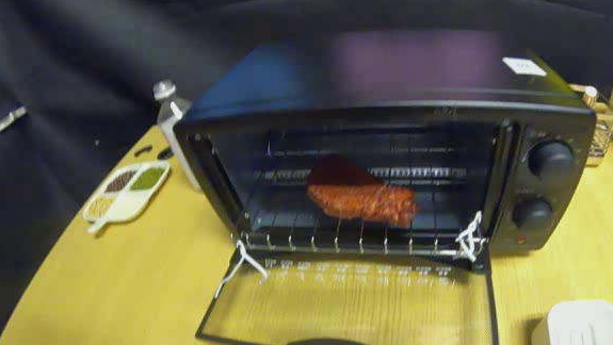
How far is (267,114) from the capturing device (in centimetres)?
24.4

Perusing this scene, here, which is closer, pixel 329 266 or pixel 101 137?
pixel 329 266

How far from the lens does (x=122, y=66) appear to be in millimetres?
706

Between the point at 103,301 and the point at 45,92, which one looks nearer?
the point at 103,301

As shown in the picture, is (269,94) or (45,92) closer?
(269,94)

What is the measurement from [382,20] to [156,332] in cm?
70.3

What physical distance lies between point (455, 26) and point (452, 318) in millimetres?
626

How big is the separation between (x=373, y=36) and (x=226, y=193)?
0.791ft

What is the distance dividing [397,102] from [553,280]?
0.250 m

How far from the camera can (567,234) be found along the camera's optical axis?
30.0 cm

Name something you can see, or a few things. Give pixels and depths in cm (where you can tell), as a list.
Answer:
- wooden table [134, 306]: 34.2 cm
- small divided dish [126, 195]: 50.4 cm
- bottle [170, 113]: 39.4 cm
- black toaster oven [390, 136]

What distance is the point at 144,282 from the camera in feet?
1.204

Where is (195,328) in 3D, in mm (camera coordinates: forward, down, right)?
(302, 174, -113)

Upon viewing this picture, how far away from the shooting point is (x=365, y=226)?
0.323 meters

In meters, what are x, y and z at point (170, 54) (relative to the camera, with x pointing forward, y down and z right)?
(0.711, -0.316, -0.305)

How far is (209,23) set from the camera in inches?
26.55

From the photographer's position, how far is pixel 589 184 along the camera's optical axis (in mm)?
353

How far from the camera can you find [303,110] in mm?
235
